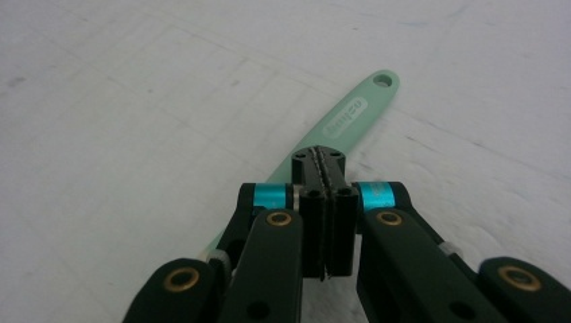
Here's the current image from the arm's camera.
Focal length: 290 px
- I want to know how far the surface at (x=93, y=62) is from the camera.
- approx. 164 mm
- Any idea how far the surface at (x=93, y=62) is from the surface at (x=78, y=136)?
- approx. 52 mm
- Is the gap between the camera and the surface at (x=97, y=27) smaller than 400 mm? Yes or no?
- yes
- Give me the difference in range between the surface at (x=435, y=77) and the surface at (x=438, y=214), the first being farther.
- approx. 30 mm
